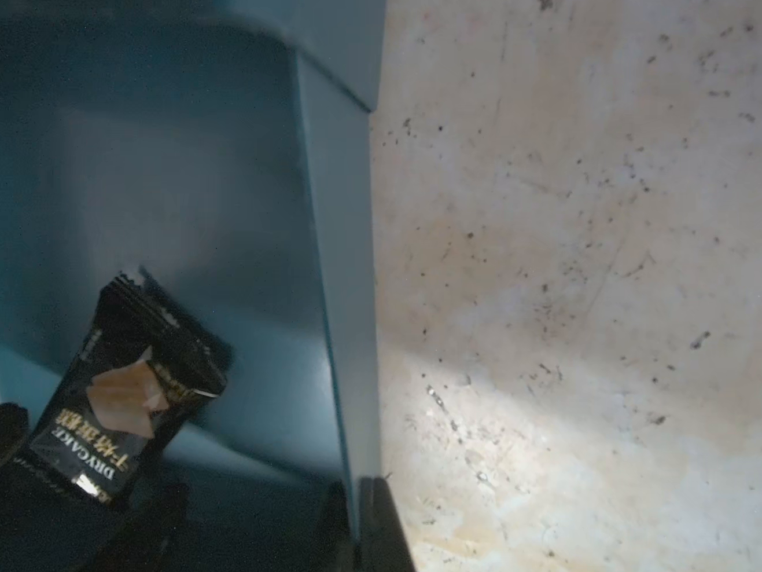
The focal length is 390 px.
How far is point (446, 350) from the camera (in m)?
0.125
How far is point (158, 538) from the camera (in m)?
0.086
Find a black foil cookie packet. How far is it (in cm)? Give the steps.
Location: (143, 376)
Endpoints: (39, 476), (186, 314)
Size in pixels = sqrt((186 - 39)^2 + (476 - 314)^2) = 219 px
Physical size: about 7.5 cm
Depth = focal length * physical size / size in pixels = 390 * 7.5 / 219 = 13.4 cm
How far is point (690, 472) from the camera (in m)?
0.112
